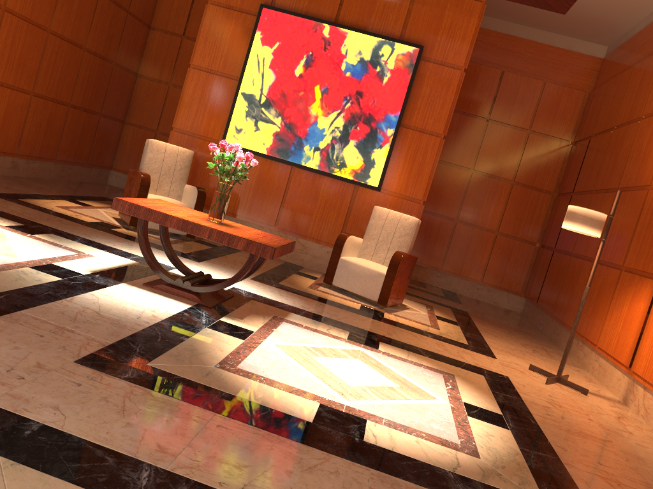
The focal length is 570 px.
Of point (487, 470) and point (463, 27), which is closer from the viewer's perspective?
point (487, 470)

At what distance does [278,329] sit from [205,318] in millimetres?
519

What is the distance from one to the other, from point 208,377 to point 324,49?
4863mm

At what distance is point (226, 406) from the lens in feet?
7.86

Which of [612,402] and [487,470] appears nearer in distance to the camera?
[487,470]

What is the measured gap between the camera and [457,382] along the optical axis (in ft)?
12.5

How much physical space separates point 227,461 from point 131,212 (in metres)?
2.26

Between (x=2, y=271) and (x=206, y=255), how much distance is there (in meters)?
2.52

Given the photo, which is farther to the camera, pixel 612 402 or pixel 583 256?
pixel 583 256

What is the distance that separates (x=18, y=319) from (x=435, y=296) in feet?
19.1

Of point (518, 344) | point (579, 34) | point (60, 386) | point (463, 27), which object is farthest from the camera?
point (579, 34)

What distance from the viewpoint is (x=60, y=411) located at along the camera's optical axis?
6.47 feet

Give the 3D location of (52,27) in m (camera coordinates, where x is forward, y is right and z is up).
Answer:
(7.00, -3.39, 2.41)

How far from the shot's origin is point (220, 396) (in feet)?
8.12

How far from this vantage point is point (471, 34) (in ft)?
21.2

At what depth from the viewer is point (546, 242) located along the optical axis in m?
8.27

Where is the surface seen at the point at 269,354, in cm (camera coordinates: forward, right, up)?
(322, -33, -76)

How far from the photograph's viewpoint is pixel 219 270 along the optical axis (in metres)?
5.13

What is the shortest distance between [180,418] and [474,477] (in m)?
1.27

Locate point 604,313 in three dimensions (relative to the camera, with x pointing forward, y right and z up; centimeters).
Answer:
(544, 268, -88)

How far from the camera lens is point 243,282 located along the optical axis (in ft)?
16.2

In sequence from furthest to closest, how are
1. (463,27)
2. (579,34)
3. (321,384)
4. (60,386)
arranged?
(579,34) → (463,27) → (321,384) → (60,386)

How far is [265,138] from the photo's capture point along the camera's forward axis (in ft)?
22.1
